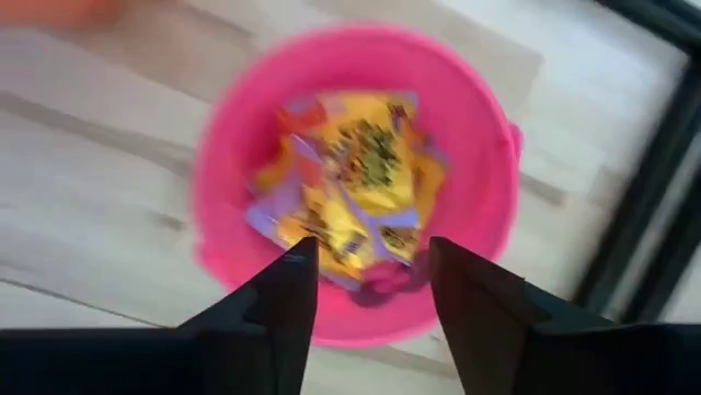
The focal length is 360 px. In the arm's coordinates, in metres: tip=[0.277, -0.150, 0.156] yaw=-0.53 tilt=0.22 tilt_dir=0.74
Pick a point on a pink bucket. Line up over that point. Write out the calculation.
Pink bucket: pixel (368, 56)
Going straight down, the gripper lands at: (358, 205)
Error right in the image ≈ 0.002 m
Error up in the image ≈ 0.073 m
Image right, in the arm's axes = (cos(yaw), sin(yaw)) = (cos(-0.53), sin(-0.53)) = (0.863, -0.506)
Image up, in the arm's axes = (-sin(yaw), cos(yaw)) = (0.506, 0.863)
Move = error right × image right + error up × image up = 0.002 × (0.863, -0.506) + 0.073 × (0.506, 0.863) = (0.039, 0.062) m
Goal = tip + move = (0.277, -0.150) + (0.039, 0.062) = (0.316, -0.088) m
Distance to move = √(0.039² + 0.062²) = 0.073 m
Lined up before moving (within 0.02 m)? 0.073 ≥ 0.02, so no
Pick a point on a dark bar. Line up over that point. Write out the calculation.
Dark bar: pixel (670, 262)
Going straight down, the gripper lands at: (358, 205)
Error right in the image ≈ 0.277 m
Error up in the image ≈ -0.067 m
Image right, in the arm's axes = (cos(yaw), sin(yaw)) = (cos(-0.53), sin(-0.53)) = (0.863, -0.506)
Image up, in the arm's axes = (-sin(yaw), cos(yaw)) = (0.506, 0.863)
Move = error right × image right + error up × image up = 0.277 × (0.863, -0.506) + (-0.067) × (0.506, 0.863) = (0.205, -0.198) m
Goal = tip + move = (0.277, -0.150) + (0.205, -0.198) = (0.482, -0.348) m
Distance to move = √(0.205² + (-0.198)²) = 0.285 m
Lined up before moving (within 0.02 m)? 0.285 ≥ 0.02, so no
